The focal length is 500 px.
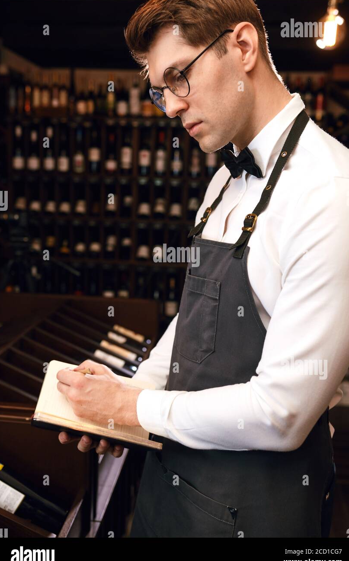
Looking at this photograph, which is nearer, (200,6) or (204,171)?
(200,6)

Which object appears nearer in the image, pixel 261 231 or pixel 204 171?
pixel 261 231

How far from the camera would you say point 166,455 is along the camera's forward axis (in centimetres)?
115

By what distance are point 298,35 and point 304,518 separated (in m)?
4.49

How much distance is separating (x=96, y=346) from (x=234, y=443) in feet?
5.37

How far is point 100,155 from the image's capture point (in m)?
4.89

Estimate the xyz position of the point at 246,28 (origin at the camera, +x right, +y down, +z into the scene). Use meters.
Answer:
(0.14, -0.48, 0.94)

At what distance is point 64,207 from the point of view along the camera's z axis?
4982 millimetres

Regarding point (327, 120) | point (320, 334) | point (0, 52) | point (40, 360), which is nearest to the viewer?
point (320, 334)

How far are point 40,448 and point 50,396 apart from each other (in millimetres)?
499

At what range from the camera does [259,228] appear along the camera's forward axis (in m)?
0.96

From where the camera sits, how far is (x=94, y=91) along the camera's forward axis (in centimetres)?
529

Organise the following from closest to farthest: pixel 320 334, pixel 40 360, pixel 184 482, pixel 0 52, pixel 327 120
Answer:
pixel 320 334, pixel 184 482, pixel 40 360, pixel 327 120, pixel 0 52

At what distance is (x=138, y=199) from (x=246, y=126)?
3997 mm

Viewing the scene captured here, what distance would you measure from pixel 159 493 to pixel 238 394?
43cm

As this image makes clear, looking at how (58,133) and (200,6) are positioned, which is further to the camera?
(58,133)

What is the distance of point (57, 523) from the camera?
1.45 m

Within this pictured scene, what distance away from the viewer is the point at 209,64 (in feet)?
3.07

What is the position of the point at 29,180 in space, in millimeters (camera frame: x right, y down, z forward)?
(-1441, -992, 4961)

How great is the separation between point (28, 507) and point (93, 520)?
0.34 m

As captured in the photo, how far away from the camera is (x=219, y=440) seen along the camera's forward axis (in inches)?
35.8

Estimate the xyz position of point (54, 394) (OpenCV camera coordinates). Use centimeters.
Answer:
(-26, 25, 109)

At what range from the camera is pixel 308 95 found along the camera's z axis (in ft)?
15.4
